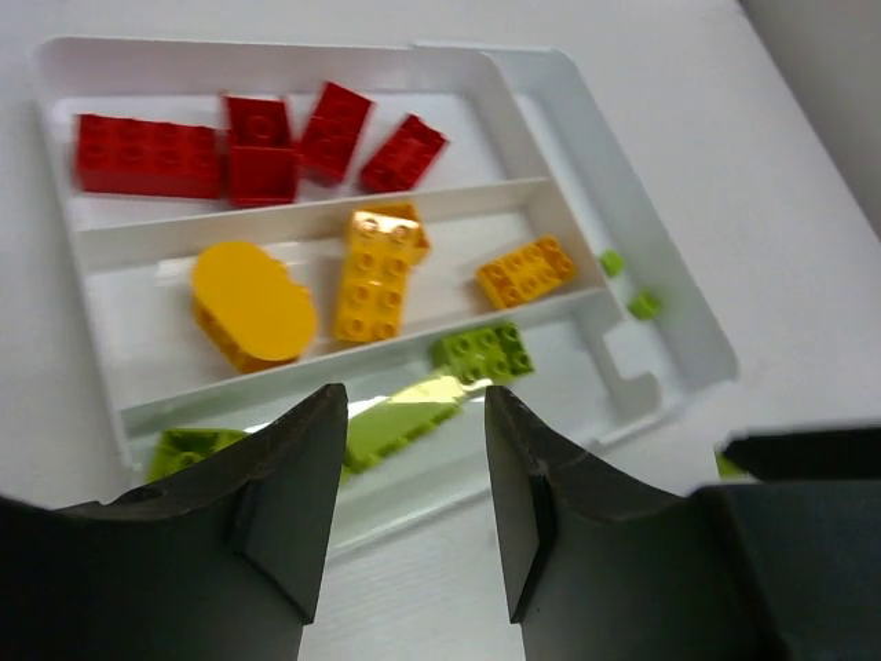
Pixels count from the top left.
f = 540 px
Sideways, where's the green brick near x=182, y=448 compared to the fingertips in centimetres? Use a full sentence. The left/right displacement of the green brick near x=182, y=448 relative to the tool tip is 10.0 cm to the left.
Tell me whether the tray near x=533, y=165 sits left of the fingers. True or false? false
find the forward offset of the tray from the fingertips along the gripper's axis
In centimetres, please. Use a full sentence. For the fingertips to be even with the tray, the arm must advance 22.8 cm.
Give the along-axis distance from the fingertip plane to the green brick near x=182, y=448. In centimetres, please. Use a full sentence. Measured along the approach axis, the fingertips are short of the green brick near x=182, y=448 by 2.1 cm.
